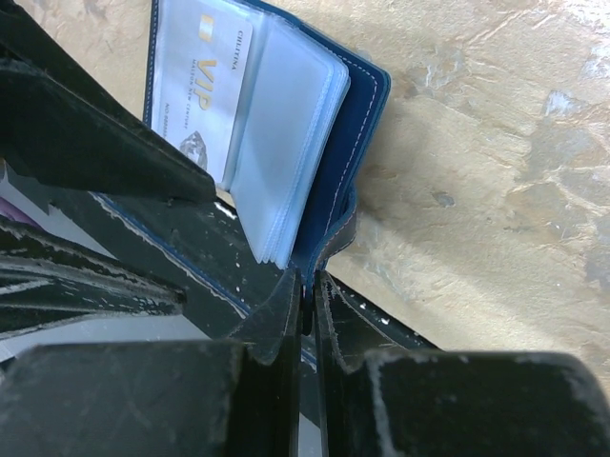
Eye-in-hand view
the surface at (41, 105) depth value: 0.109 meters
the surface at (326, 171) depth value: 0.149 meters
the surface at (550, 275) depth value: 0.152 meters
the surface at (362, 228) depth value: 0.190 meters
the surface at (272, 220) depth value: 0.171 meters
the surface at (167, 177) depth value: 0.131 meters
